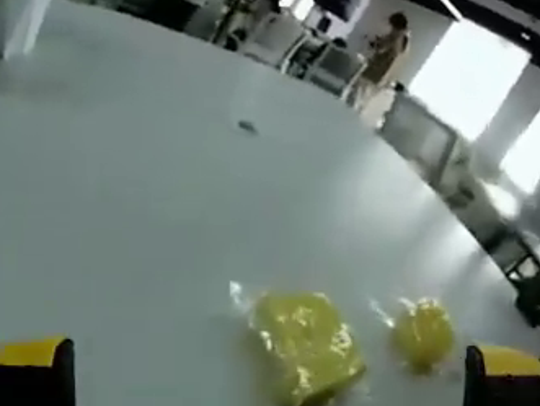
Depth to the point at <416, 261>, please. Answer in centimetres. 53.1 centimetres
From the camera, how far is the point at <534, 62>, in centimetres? 282.2 centimetres
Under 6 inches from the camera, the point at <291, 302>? No
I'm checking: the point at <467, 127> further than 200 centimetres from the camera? Yes
